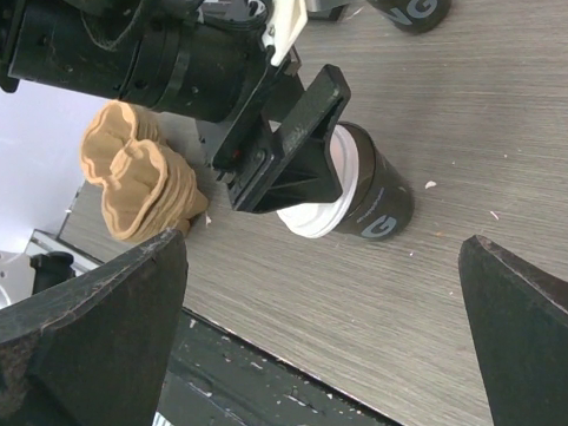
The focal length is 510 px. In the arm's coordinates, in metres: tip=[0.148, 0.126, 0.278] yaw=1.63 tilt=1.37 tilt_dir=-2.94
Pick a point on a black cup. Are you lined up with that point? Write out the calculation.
Black cup: at (413, 1)
Going straight down, the gripper lands at: (547, 350)
Offset right in the picture ~ -0.050 m
Offset up in the picture ~ 0.301 m
Picture right, in the arm's axes = (cos(yaw), sin(yaw)) = (cos(1.63), sin(1.63)) = (-0.059, 0.998)
Picture up, in the arm's axes = (-sin(yaw), cos(yaw)) = (-0.998, -0.059)
Move = offset right * picture right + offset up * picture up = -0.050 * (-0.059, 0.998) + 0.301 * (-0.998, -0.059) = (-0.297, -0.068) m
Goal = tip + move = (0.148, 0.126) + (-0.297, -0.068) = (-0.149, 0.058) m
Distance to move = sqrt((-0.297)**2 + (-0.068)**2) = 0.305 m
Lined up (within 0.02 m)? 0.305 >= 0.02, so no
